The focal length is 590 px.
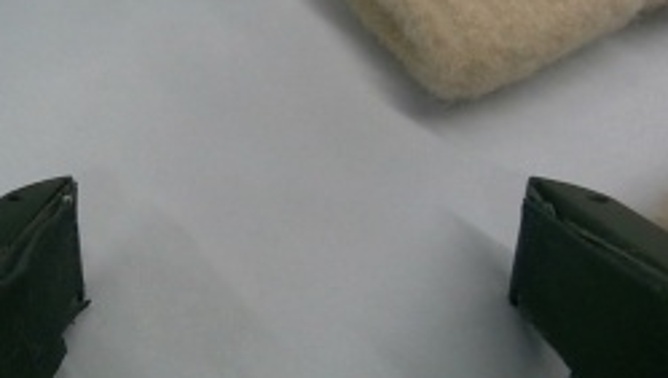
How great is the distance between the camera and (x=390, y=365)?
106 mm

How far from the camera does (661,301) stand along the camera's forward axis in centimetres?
6.8

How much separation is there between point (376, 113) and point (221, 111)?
3.4 centimetres

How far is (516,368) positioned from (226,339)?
0.170ft

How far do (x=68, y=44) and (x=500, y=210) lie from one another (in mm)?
102

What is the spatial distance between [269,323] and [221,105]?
0.049m

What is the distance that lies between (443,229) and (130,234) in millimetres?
62

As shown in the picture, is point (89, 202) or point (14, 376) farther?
point (89, 202)

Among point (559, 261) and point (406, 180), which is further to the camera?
point (406, 180)

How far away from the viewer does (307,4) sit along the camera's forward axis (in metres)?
0.143

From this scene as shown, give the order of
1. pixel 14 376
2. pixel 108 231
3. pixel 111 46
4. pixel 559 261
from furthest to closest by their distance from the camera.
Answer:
pixel 111 46 → pixel 108 231 → pixel 559 261 → pixel 14 376

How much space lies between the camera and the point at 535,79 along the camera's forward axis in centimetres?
14.1

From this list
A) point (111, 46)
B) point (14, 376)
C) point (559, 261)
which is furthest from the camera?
point (111, 46)

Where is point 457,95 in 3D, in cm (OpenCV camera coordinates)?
(2.5, -1.9, 12.4)

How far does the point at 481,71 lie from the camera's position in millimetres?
121

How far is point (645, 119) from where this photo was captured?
5.50 inches

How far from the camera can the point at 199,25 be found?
0.446 ft

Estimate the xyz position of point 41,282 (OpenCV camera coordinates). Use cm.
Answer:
(-3.8, 1.2, 7.1)

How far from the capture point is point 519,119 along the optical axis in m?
0.135

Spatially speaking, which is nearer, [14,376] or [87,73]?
[14,376]

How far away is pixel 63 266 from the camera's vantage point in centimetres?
7.9

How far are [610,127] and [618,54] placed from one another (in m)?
0.022

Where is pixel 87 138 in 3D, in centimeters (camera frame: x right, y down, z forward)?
(-5.2, -1.1, 11.8)
